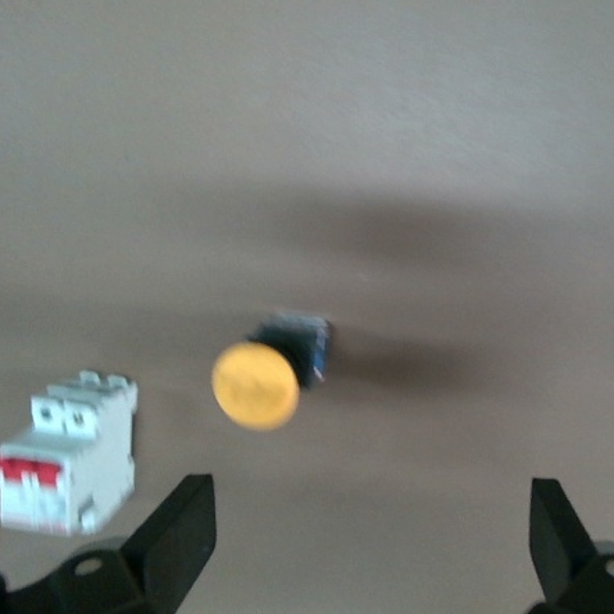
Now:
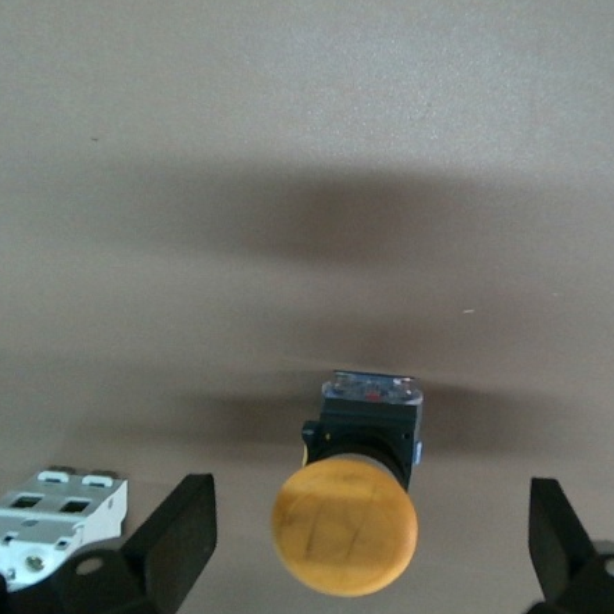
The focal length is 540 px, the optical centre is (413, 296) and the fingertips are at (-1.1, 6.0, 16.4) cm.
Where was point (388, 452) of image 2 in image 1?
[293, 355]
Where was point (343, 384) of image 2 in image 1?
[277, 318]
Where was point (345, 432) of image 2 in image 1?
[268, 340]
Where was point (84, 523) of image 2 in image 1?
[107, 413]
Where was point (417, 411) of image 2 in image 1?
[318, 334]
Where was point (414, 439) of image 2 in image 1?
[312, 350]
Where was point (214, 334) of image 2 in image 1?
[197, 286]
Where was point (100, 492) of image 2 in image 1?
[120, 390]
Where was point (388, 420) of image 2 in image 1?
[297, 336]
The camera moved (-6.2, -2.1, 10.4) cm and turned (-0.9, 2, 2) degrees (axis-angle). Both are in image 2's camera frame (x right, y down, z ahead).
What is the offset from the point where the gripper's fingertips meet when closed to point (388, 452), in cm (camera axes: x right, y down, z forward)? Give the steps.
Same point in image 1: (293, 355)
Lens distortion: small
Corrected for the turn = (293, 355) rotated by (0.9, -2, -2) degrees = (275, 351)
Disparity in x = 275 - 388 = -113 px
Pixels from centre = 275 - 413 = -138 px
Depth = (focal length * move right - pixels from centre * move ahead) / disparity = (540 * (-6.2) - (-138) * 10.4) / (-113) = (-3348 - (-1435.2)) / (-113) = -1912.8 / (-113) = 16.9 cm
Right of the camera = (x - centre x) * depth / focal length = (388 - 413) * 16.9 / 540 = -0.8 cm
Down from the camera = (y - centre y) * depth / focal length = (452 - 296) * 16.9 / 540 = 4.9 cm
From the fingertips = (right, down, depth) - fingertips = (-0.8, 4.9, 16.9) - (-1.1, 6.0, 16.4) = (0.3, -1.1, 0.5) cm
Is that point where the fingertips would close? maybe
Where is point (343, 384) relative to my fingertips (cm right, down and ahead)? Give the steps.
Same point in image 1: (277, 318)
Lens distortion: small
Corrected for the turn = (277, 318) rotated by (0.9, -2, -2) degrees = (258, 315)
Disparity in x = 258 - 343 = -85 px
Pixels from centre = 258 - 413 = -155 px
Depth = (focal length * move right - pixels from centre * move ahead) / disparity = (540 * (-6.2) - (-155) * 10.4) / (-85) = (-3348 - (-1612)) / (-85) = -1736 / (-85) = 20.4 cm
Right of the camera = (x - centre x) * depth / focal length = (343 - 413) * 20.4 / 540 = -2.6 cm
Down from the camera = (y - centre y) * depth / focal length = (384 - 296) * 20.4 / 540 = 3.3 cm
From the fingertips = (right, down, depth) - fingertips = (-2.6, 3.3, 20.4) - (-1.1, 6.0, 16.4) = (-1.5, -2.7, 4.0) cm
Is that point where the fingertips would close? no
